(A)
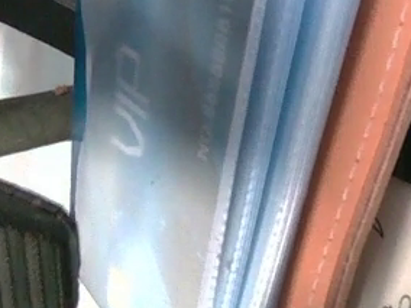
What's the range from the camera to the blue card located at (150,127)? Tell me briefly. It's roughly 0.114 meters from the lens.
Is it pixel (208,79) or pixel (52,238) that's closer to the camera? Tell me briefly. Pixel (52,238), it seems.
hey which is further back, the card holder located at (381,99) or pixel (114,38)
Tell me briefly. Farther: pixel (114,38)
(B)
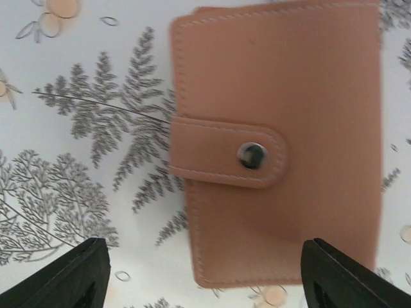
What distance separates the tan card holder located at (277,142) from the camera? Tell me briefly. The depth is 0.099 meters.
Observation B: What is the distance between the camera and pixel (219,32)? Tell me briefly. 0.099 meters from the camera.
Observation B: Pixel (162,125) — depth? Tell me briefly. It's about 0.117 meters away.
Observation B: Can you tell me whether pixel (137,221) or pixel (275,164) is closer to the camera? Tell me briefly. Looks like pixel (275,164).
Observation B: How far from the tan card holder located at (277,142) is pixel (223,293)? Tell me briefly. Close to 0.074 meters.
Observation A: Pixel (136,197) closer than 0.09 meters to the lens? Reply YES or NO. NO
